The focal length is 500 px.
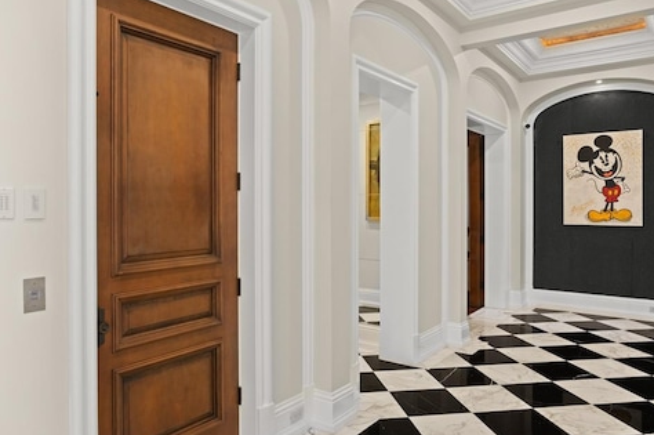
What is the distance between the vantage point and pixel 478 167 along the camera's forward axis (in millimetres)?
6613

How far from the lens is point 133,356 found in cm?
220

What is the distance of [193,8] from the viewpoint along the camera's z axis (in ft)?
7.81

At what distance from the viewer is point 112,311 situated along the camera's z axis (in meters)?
2.10

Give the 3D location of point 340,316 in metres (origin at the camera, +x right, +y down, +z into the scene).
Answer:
(0.08, 0.63, 3.15)

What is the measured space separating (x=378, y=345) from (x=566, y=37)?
166 inches

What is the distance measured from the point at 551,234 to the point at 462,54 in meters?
3.15

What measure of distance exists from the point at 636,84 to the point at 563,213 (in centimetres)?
179

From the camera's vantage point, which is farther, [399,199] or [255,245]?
[399,199]

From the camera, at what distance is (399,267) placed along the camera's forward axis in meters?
4.27

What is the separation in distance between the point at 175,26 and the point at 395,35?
7.10 ft

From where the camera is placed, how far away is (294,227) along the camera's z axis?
2.92m

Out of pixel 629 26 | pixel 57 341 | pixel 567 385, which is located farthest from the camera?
pixel 629 26

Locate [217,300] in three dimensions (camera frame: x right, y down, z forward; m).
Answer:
(-0.58, 0.44, 2.62)

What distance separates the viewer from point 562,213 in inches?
262

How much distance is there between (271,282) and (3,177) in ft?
4.62

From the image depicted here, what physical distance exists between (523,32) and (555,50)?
6.14ft

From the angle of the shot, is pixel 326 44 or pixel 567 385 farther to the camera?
pixel 567 385

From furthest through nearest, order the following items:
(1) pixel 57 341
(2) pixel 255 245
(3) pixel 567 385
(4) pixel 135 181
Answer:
1. (3) pixel 567 385
2. (2) pixel 255 245
3. (4) pixel 135 181
4. (1) pixel 57 341

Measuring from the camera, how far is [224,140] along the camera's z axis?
8.56ft

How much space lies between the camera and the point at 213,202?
8.48 ft

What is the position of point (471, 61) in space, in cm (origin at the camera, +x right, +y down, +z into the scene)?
(147, -159, 506)
